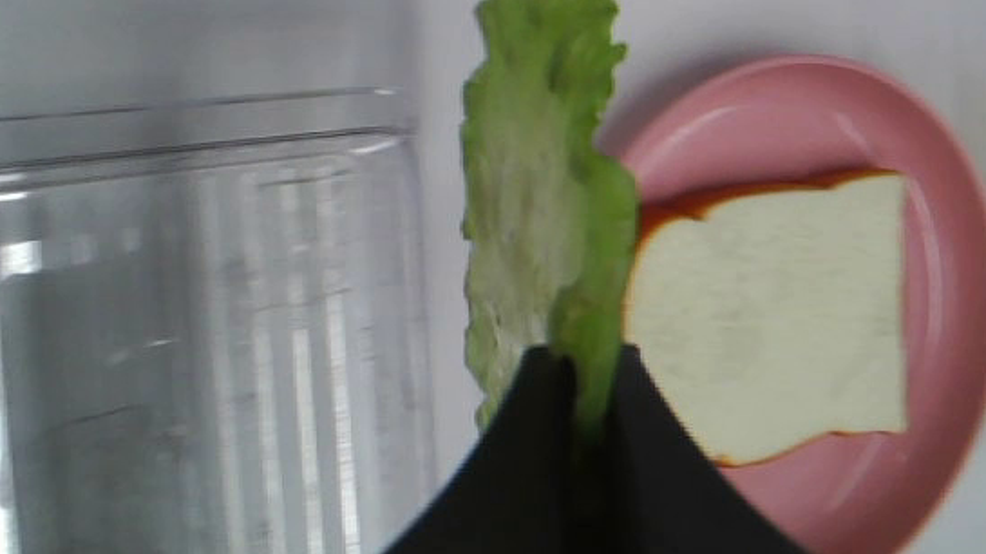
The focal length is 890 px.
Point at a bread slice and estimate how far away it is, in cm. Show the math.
Location: (764, 303)
Endpoints: (756, 187), (788, 447)
Size in the image = sqrt((788 - 756)**2 + (447 - 187)**2) = 262 px
Real size ~ 9.9 cm
Depth = focal length * real size / size in the image = 890 * 9.9 / 262 = 33.6 cm
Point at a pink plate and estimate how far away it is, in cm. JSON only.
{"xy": [780, 118], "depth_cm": 35.4}
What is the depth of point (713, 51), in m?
0.350
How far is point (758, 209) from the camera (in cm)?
33.1
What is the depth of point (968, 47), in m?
0.413
